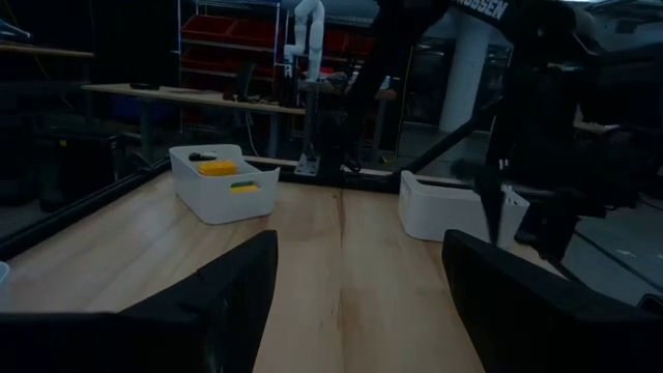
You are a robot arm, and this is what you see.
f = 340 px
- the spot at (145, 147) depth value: 2.96 m.
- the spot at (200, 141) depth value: 3.38 m.
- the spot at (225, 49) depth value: 3.32 m.
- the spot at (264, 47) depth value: 3.31 m.
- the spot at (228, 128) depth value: 3.31 m.
